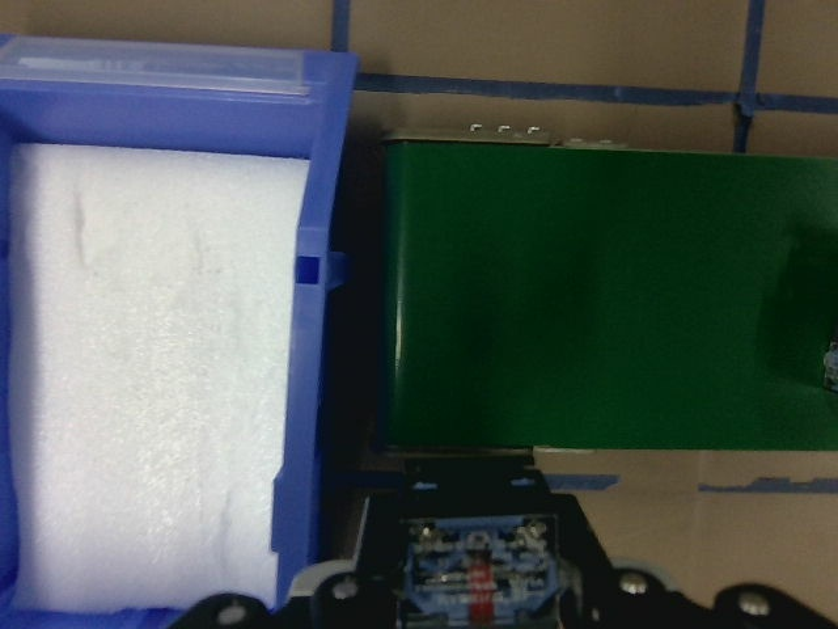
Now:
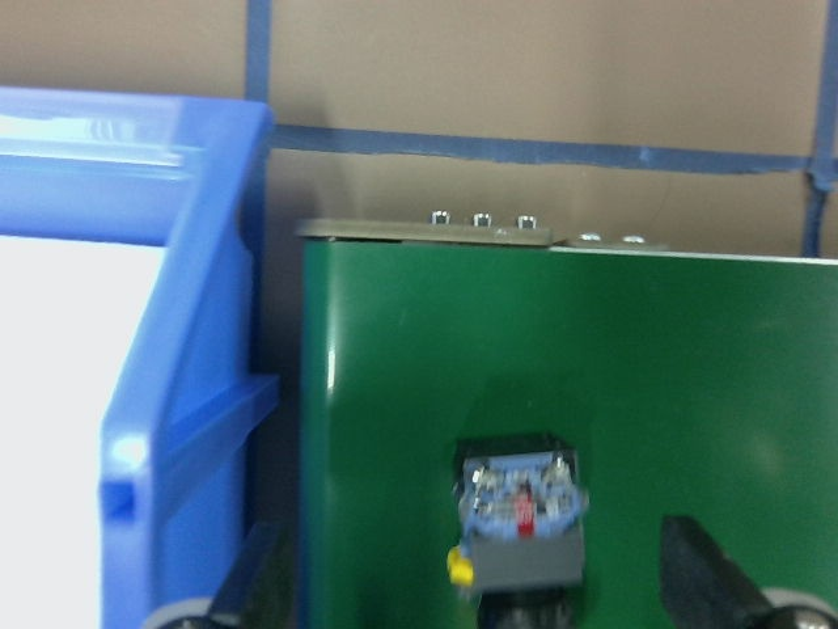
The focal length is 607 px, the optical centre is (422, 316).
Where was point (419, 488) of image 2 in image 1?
[461, 303]
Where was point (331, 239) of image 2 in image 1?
[405, 141]
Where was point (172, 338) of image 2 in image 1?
[328, 187]
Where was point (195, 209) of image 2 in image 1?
[325, 119]
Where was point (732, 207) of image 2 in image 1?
[682, 130]
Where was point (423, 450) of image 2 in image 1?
[464, 279]
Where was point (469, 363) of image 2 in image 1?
[493, 223]
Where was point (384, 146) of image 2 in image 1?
[430, 87]
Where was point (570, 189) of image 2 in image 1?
[563, 118]
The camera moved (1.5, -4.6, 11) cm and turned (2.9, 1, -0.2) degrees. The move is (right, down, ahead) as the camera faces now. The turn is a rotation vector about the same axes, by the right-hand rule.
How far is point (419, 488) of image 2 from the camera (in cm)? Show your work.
Same point in image 1: (461, 303)
Lens distortion: small
With the camera's turn undone = (461, 303) rotated by (-2.9, -1, 0.2) degrees = (450, 334)
Disparity in y = 334 − 488 = -154 px
Pixels from centre = 334 − 316 = 18 px
Depth = (focal length × move down − pixels from centre × move ahead) / disparity = (607 × (-4.6) − 18 × 11) / (-154) = (-2792.2 − 198) / (-154) = -2990.2 / (-154) = 19.4 cm
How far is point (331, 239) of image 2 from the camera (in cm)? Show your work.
Same point in image 1: (405, 141)
Lens distortion: small
With the camera's turn undone = (405, 141) rotated by (-2.9, -1, 0.2) degrees = (395, 174)
Disparity in y = 174 − 239 = -65 px
Pixels from centre = 174 − 316 = -142 px
Depth = (focal length × move down − pixels from centre × move ahead) / disparity = (607 × (-4.6) − (-142) × 11) / (-65) = (-2792.2 − (-1562)) / (-65) = -1230.2 / (-65) = 18.9 cm
